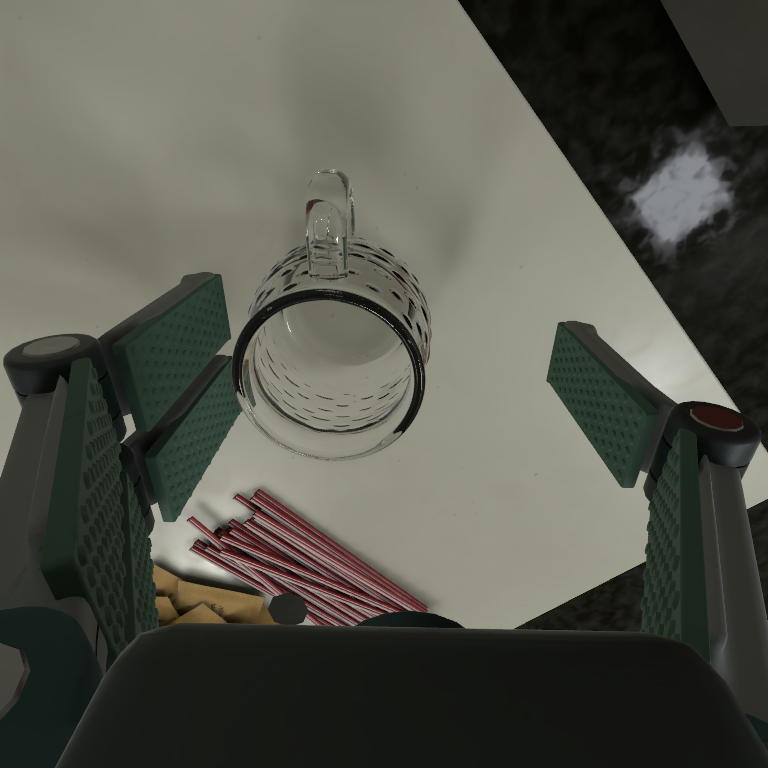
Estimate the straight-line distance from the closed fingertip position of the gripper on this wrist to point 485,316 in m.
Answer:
0.083

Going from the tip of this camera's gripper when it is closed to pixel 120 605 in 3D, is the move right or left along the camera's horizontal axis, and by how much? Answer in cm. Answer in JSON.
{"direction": "left", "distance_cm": 4.7}

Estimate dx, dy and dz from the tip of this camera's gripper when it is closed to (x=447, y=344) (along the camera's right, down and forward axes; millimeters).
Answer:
(31, -13, 69)

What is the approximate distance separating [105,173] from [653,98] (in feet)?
3.408

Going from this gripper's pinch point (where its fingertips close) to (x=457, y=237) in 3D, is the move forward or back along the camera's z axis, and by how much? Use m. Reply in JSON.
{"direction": "forward", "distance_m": 0.042}

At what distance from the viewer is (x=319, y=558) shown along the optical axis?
12.46 inches

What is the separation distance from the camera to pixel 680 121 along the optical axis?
90.0cm

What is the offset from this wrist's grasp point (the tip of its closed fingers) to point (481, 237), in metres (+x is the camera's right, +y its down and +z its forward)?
(0.043, -0.061, 0.042)

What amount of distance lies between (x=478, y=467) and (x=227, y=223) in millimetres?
195

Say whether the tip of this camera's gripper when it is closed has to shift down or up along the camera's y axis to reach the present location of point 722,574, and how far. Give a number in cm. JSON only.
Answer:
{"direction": "down", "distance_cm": 4.3}

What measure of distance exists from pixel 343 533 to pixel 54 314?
8.36 inches

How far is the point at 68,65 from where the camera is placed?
7.38 inches

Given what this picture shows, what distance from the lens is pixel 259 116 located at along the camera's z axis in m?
0.195

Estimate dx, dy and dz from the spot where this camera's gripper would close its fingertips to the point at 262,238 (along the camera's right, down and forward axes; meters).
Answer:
(-0.061, -0.061, 0.044)

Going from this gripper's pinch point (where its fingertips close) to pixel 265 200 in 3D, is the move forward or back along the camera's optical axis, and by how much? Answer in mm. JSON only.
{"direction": "forward", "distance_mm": 36}

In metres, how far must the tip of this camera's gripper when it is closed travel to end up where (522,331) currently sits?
0.097

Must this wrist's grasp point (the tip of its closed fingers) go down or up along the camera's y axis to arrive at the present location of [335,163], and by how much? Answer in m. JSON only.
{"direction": "up", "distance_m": 0.090}

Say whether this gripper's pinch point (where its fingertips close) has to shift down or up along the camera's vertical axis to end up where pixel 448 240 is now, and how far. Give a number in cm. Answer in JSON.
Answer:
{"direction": "up", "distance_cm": 6.0}

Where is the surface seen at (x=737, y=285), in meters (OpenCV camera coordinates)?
(0.812, -0.226, 1.053)

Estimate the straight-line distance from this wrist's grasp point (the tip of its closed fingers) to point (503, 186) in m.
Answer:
0.101
